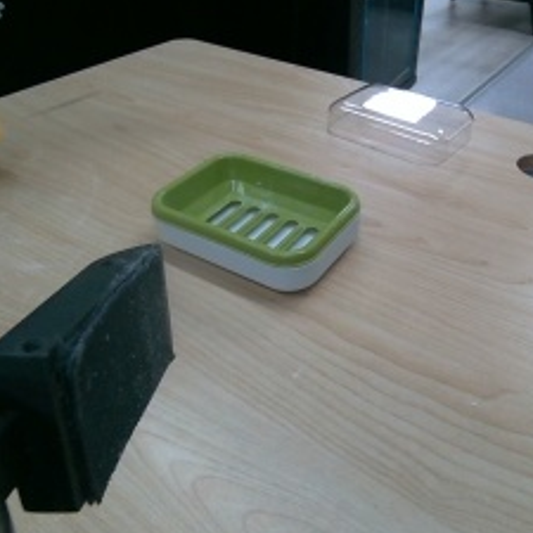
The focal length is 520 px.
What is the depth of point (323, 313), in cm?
32.2
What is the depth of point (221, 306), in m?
0.325
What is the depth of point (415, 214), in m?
0.408
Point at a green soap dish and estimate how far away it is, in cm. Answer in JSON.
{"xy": [252, 214], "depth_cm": 39.0}
